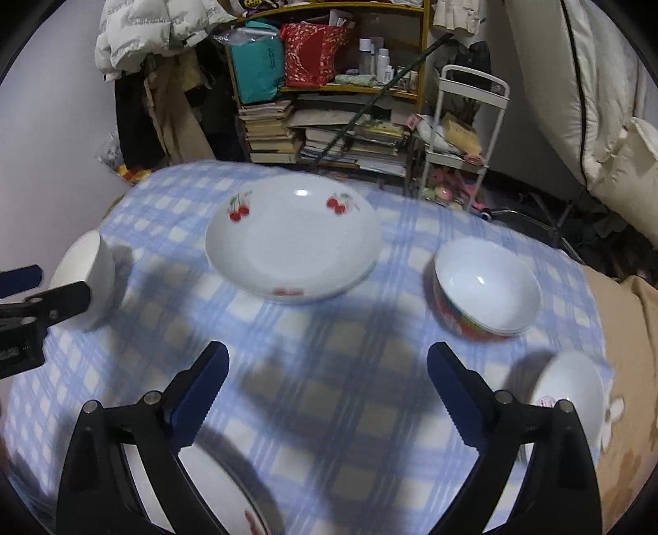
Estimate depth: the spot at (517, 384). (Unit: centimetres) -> 17.1 centimetres
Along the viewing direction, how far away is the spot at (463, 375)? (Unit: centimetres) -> 7.6 centimetres
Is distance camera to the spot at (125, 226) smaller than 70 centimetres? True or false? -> true
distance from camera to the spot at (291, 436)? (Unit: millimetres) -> 167 millimetres
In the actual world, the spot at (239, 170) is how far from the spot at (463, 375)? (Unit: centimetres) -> 42.3 centimetres
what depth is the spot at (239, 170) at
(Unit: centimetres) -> 38.5 centimetres
